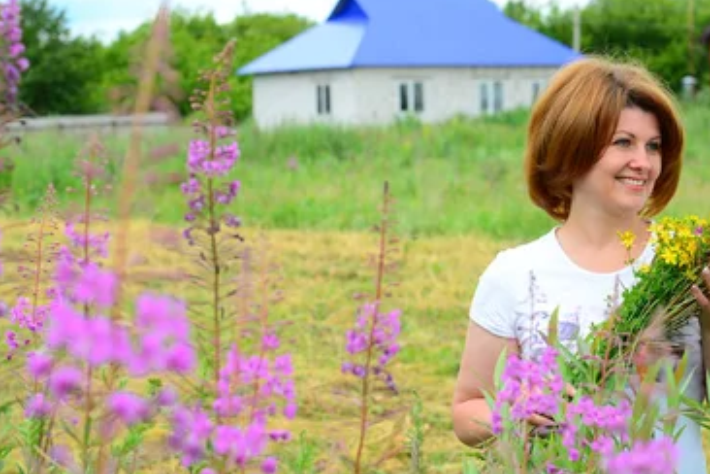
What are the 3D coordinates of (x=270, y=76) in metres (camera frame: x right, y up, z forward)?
(-3.01, 5.72, 47.90)

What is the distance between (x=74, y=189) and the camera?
290 cm

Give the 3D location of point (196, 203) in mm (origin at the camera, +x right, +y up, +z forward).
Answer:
(-253, 54, 2149)

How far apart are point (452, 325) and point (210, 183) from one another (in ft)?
25.7

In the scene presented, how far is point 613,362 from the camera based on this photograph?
2.44 meters

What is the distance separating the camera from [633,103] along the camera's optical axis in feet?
12.1

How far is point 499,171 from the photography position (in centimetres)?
1979

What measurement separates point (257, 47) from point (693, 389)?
69000 mm

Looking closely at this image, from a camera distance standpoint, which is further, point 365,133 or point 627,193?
point 365,133

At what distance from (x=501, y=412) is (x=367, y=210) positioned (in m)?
14.1

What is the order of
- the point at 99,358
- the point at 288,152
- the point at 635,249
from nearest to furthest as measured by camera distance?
the point at 99,358 < the point at 635,249 < the point at 288,152

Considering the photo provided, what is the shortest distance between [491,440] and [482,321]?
29.3 inches

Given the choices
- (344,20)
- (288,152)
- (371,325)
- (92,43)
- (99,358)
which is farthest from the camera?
(92,43)

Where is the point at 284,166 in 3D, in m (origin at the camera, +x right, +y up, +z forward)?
(-1.19, 1.19, 22.53)

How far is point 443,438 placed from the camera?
7.12 metres

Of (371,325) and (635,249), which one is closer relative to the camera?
(371,325)

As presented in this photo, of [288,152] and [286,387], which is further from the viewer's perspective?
[288,152]

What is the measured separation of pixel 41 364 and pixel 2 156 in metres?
0.43

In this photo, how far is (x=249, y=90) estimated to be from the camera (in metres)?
71.3

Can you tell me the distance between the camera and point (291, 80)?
153 ft

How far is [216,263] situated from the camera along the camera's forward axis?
187 centimetres

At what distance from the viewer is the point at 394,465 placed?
6710mm

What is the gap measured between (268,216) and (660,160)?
12886mm
